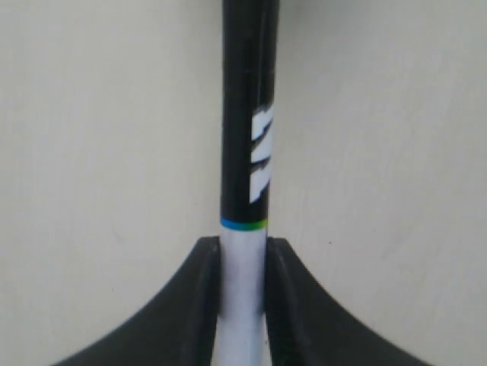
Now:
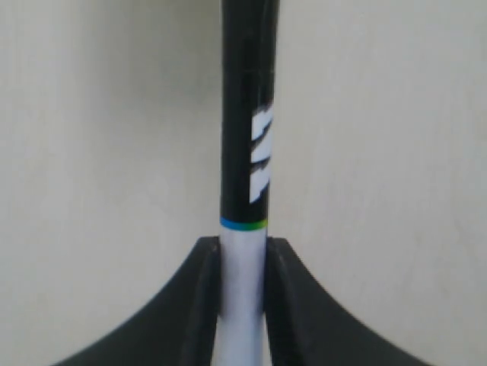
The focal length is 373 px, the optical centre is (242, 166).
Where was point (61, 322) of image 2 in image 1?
[133, 112]
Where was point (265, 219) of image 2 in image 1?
moved
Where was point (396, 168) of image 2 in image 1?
out of view
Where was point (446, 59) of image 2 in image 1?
out of view
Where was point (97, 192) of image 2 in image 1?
out of view
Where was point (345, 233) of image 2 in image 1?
out of view
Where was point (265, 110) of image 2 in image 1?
moved
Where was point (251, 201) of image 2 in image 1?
moved
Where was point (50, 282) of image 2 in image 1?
[120, 58]
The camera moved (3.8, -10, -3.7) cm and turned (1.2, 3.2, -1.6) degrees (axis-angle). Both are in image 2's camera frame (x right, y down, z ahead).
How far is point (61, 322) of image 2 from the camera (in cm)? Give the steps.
In image 1: (133, 112)
Lens distortion: small
With the camera's turn undone = (133, 112) rotated by (-1.2, -3.2, 1.6) degrees = (112, 116)
Shift in y = 116 - 322 = -206 px
Pixels from centre = 116 - 166 = -50 px
Depth = (focal length · move down - pixels from centre · move ahead) / shift = (373 · (-10) - (-50) · (-3.7)) / (-206) = (-3730 - 185) / (-206) = -3915 / (-206) = 19.0 cm
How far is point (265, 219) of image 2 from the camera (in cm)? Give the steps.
In image 1: it moved, so can't triangulate
Depth by eye ≈ 10.2 cm
